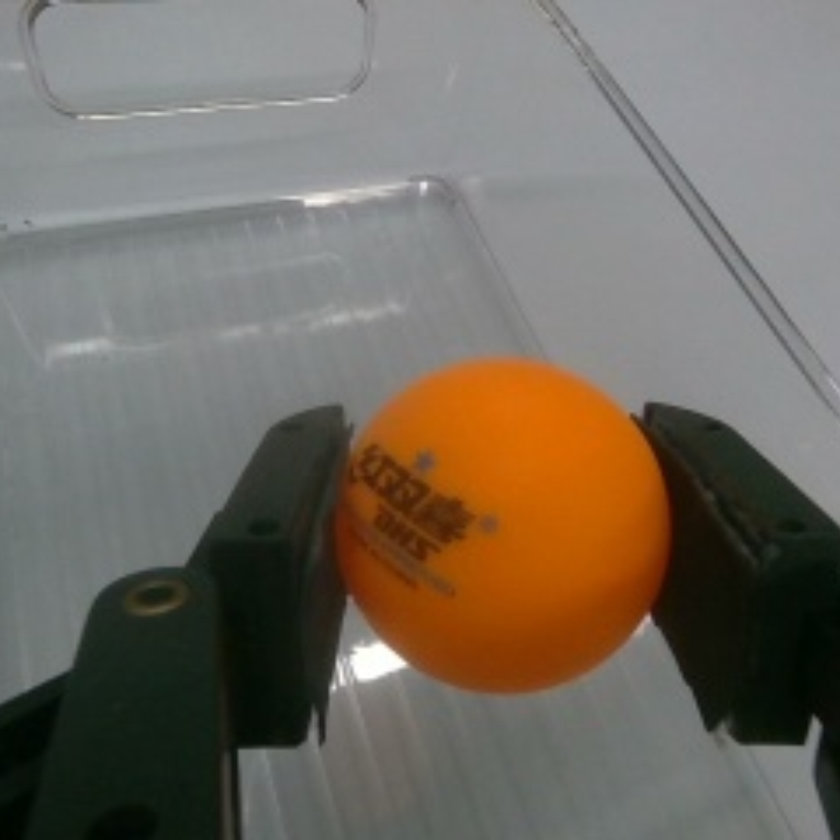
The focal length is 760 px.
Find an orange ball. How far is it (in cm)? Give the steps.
Pixel: (505, 526)
Endpoints: (337, 526), (670, 526)
Size in the image = 670 - 337 = 333 px
Actual size: about 3.8 cm
Distance from the camera = focal length * actual size / size in the image = 760 * 3.8 / 333 = 8.7 cm
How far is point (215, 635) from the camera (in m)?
0.064
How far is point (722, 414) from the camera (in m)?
0.223
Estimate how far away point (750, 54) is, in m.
0.335
